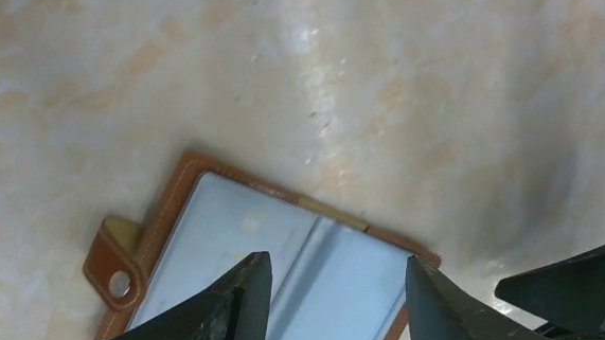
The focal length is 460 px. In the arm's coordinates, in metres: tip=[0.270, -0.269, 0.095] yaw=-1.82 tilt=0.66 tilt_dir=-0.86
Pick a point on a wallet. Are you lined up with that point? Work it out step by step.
Wallet: pixel (229, 214)
Spot straight below the gripper: (269, 201)
Gap right in the picture ≈ -0.019 m
Gap up in the picture ≈ -0.003 m
Picture right, in the arm's axes = (cos(yaw), sin(yaw)) = (cos(-1.82), sin(-1.82)) = (-0.247, -0.969)
Picture up, in the arm's axes = (-sin(yaw), cos(yaw)) = (0.969, -0.247)
Move = gap right × picture right + gap up × picture up = -0.019 × (-0.247, -0.969) + (-0.003) × (0.969, -0.247) = (0.002, 0.019) m
Target = tip + move = (0.270, -0.269) + (0.002, 0.019) = (0.272, -0.250) m
Distance to move = √(0.002² + 0.019²) = 0.019 m
Lined up (within 0.02 m)? 0.019 < 0.02, so yes
